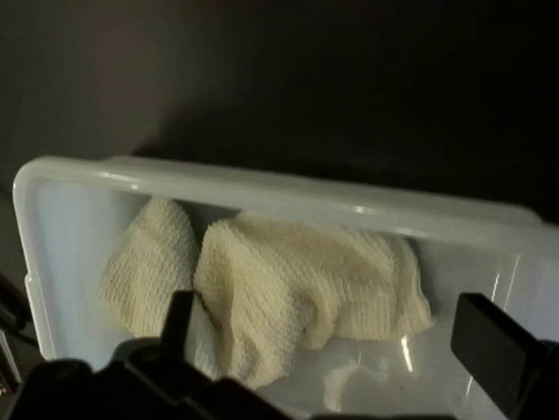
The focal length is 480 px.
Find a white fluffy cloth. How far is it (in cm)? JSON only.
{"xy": [301, 282], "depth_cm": 33.0}
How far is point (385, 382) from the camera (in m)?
0.394
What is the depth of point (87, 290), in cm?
39.8
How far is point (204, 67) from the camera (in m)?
0.352
